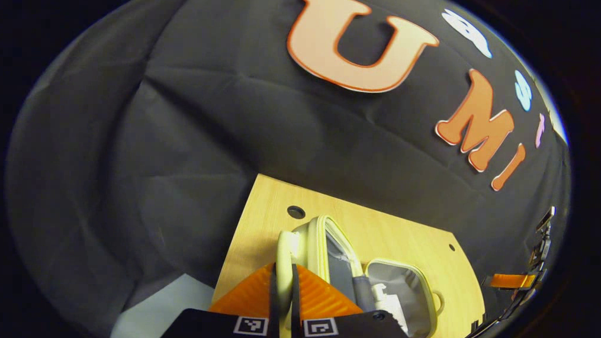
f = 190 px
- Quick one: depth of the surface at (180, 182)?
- 53 cm
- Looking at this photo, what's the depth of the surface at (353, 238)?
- 54 cm
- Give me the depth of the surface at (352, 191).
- 63 cm
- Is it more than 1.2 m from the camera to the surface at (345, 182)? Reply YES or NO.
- NO
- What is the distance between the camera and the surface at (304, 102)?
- 46 cm
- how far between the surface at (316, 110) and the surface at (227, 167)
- 35 cm
